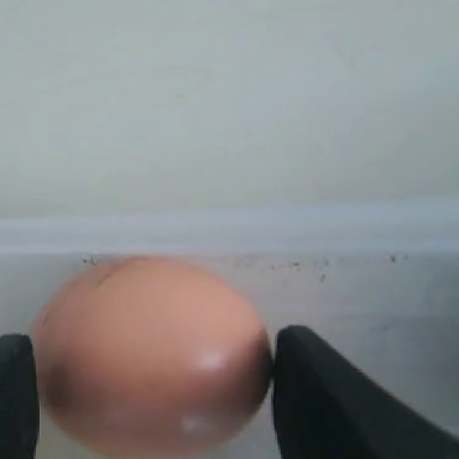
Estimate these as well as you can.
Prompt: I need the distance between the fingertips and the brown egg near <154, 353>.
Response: 10 millimetres

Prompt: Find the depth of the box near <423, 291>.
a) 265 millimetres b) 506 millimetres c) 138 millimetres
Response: c)

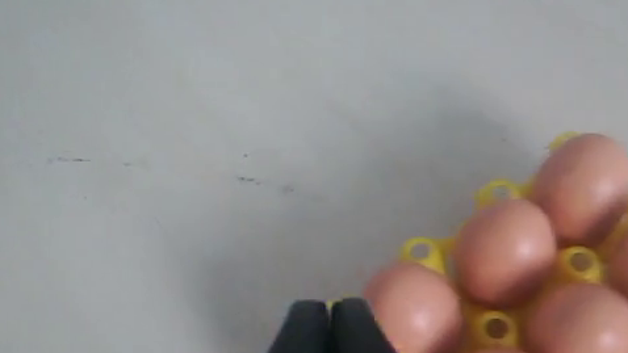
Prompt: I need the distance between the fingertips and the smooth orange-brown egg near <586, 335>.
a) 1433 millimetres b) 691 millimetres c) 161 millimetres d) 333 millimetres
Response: c)

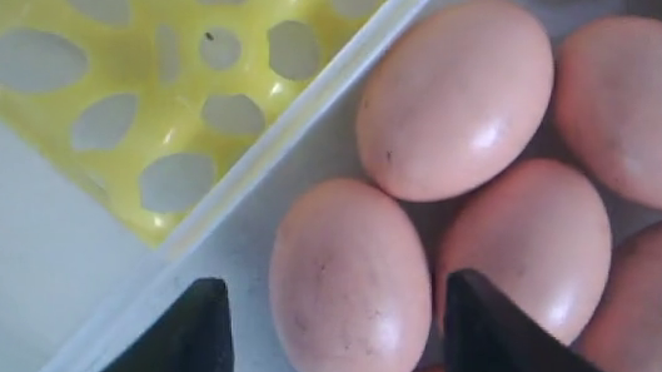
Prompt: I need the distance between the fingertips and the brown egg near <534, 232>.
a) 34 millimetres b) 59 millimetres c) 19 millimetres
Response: b)

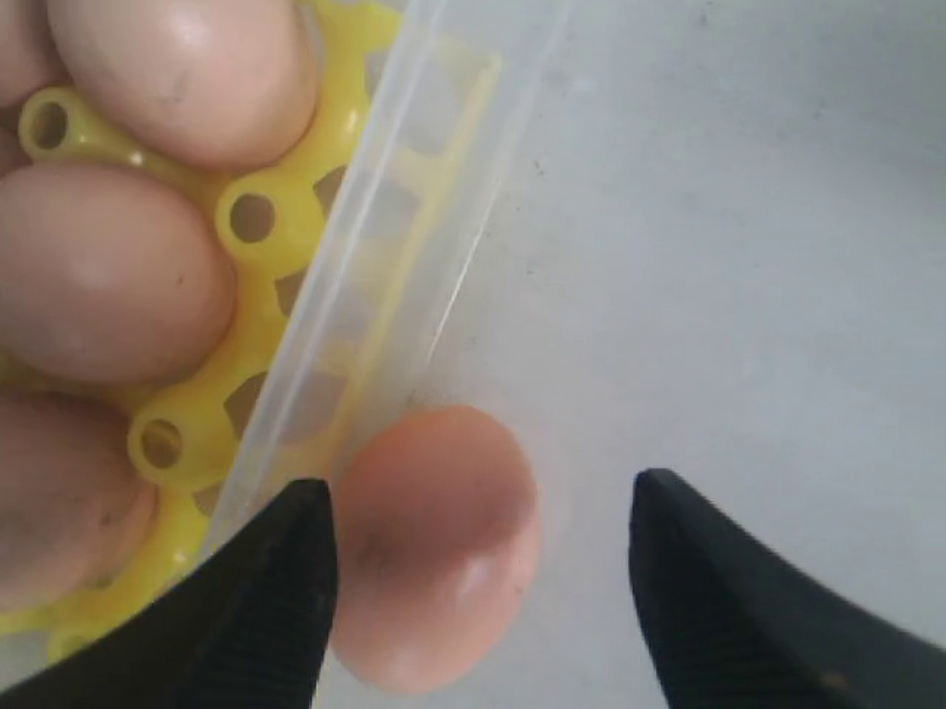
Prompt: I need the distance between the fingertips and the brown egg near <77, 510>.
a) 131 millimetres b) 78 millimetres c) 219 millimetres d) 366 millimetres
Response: b)

